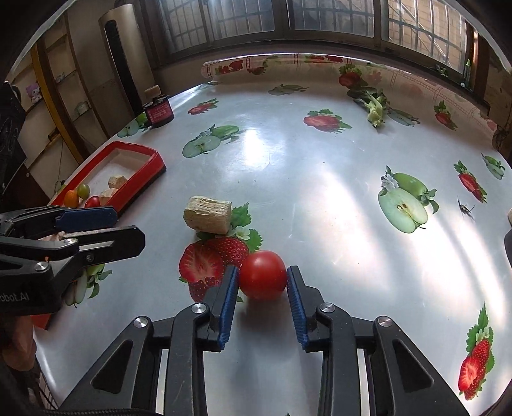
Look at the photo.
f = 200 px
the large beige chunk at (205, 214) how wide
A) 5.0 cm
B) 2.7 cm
B)
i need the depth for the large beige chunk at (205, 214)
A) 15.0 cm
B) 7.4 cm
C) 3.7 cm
A)
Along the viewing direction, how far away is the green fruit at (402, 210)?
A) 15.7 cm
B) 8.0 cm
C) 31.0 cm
A)
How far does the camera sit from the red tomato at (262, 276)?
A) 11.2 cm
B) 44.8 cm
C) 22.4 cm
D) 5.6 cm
A)
